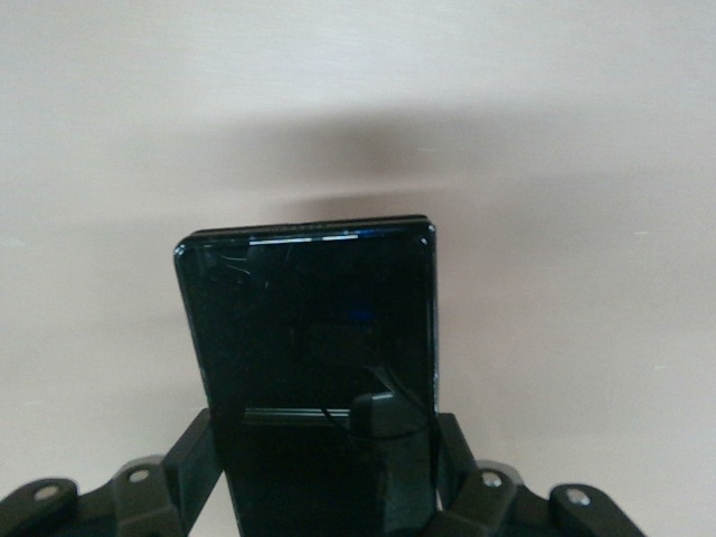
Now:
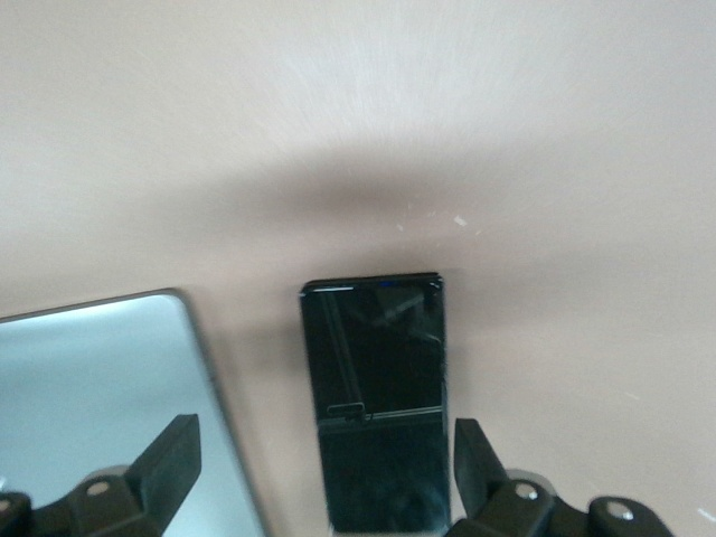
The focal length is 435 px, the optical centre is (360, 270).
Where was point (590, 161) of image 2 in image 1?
[119, 206]
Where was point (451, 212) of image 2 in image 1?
[2, 234]
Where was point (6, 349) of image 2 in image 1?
out of view
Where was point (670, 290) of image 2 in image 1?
hidden
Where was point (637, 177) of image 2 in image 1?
[164, 226]
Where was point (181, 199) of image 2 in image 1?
out of view
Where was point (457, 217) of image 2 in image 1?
[9, 240]
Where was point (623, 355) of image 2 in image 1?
[185, 376]
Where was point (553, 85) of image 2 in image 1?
[70, 134]
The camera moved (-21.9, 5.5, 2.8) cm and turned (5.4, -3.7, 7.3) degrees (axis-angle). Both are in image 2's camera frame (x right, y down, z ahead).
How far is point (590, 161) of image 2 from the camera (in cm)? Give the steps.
In image 1: (119, 206)
Lens distortion: small
Corrected for the turn = (119, 206) rotated by (-5.4, 3.7, -7.3) degrees = (152, 277)
Shift in x = 152 - 590 = -438 px
Pixels from centre = 152 - 360 = -208 px
Depth = (focal length * move right - pixels from centre * move ahead) / shift = (435 * (-21.9) - (-208) * 2.8) / (-438) = (-9526.5 - (-582.4)) / (-438) = -8944.1 / (-438) = 20.4 cm
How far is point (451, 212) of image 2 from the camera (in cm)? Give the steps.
In image 1: (2, 234)
Lens distortion: small
Corrected for the turn = (2, 234) rotated by (-5.4, 3.7, -7.3) degrees = (47, 318)
Shift in x = 47 - 451 = -404 px
Pixels from centre = 47 - 360 = -313 px
Depth = (focal length * move right - pixels from centre * move ahead) / shift = (435 * (-21.9) - (-313) * 2.8) / (-404) = (-9526.5 - (-876.4)) / (-404) = -8650.1 / (-404) = 21.4 cm
